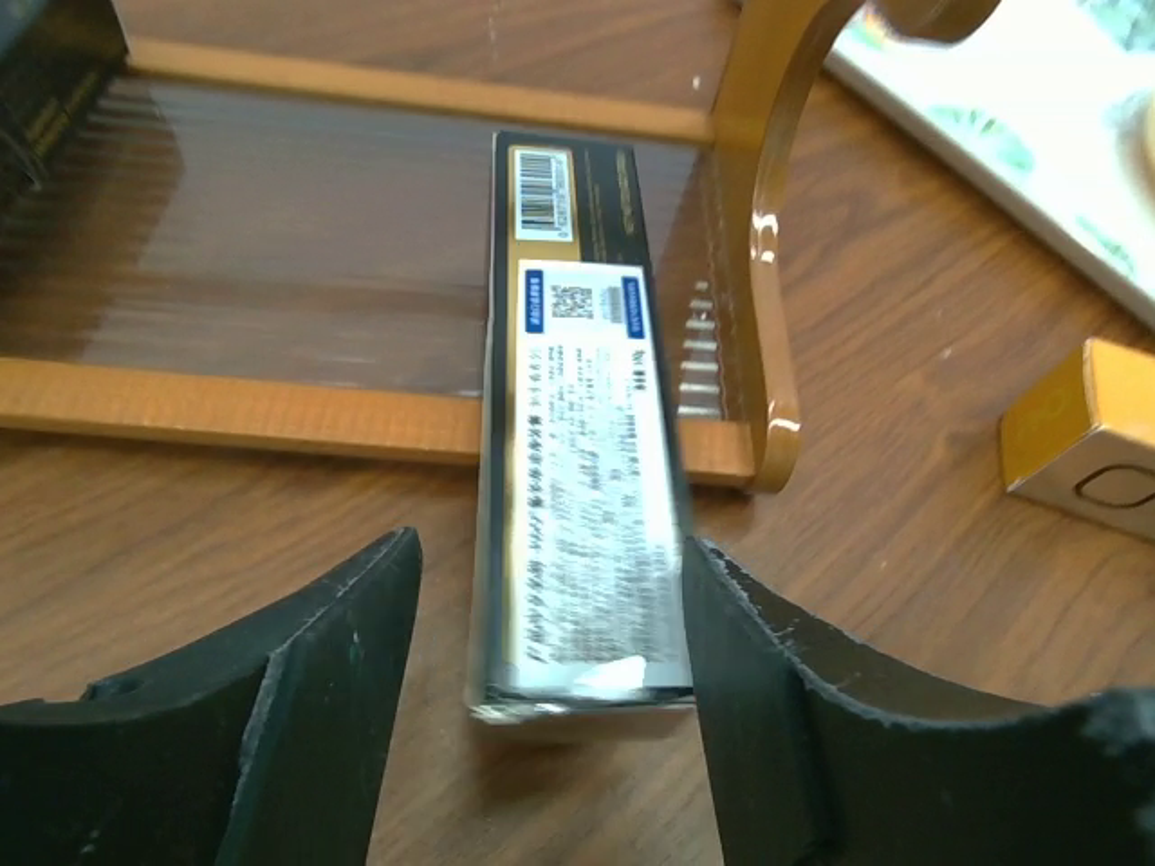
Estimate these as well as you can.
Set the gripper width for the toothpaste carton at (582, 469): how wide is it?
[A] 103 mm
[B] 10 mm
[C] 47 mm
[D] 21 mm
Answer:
C
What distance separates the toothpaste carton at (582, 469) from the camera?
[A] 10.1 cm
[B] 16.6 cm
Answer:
B
